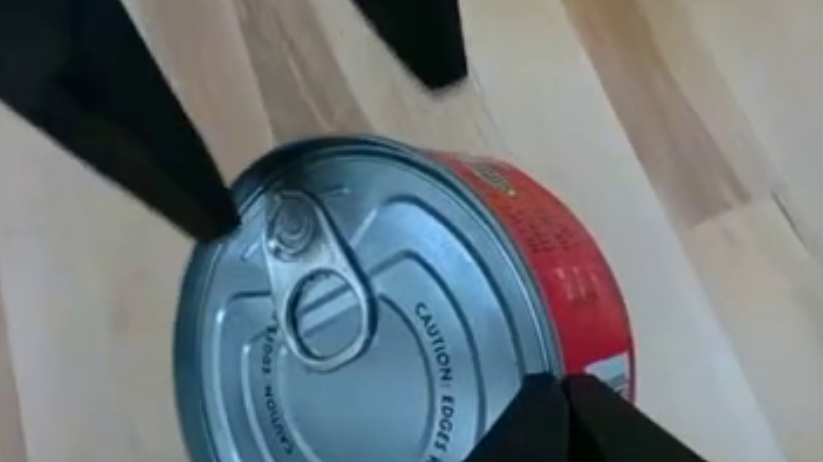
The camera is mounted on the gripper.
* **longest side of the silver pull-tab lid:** 3.1 centimetres
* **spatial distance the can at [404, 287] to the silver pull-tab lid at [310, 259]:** 1.9 centimetres
